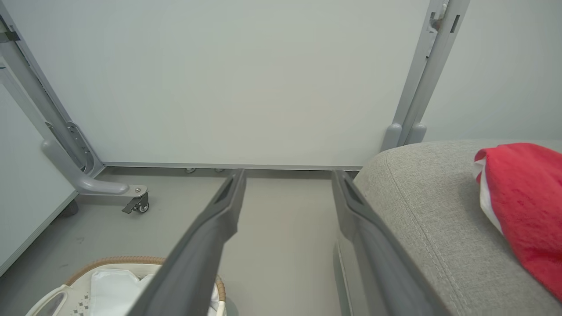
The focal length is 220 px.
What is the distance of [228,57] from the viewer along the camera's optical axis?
508mm

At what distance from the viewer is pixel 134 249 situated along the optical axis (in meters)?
0.56

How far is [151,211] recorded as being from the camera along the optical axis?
2.172ft

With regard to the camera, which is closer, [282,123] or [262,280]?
[262,280]

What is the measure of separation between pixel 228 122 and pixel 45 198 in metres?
0.52

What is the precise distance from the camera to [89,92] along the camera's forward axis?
0.57m

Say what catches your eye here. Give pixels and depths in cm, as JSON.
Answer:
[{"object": "clothing", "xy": [522, 193], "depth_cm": 17.1}, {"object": "seat", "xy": [430, 206], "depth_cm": 24.4}]

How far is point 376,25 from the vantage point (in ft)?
1.50

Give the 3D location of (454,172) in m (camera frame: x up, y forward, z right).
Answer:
(-0.020, 0.269, 0.221)

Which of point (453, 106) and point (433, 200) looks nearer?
point (433, 200)

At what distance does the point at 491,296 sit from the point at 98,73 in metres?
0.82

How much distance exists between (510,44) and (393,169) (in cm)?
46.9

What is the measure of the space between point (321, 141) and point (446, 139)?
0.37 metres

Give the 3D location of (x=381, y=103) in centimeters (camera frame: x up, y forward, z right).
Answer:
(14.0, 56.1, 26.5)

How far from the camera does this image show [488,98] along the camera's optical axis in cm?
53.6

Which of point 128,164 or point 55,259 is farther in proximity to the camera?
point 128,164

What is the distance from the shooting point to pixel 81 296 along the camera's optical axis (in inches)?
14.66

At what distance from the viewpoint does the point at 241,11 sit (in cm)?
44.9
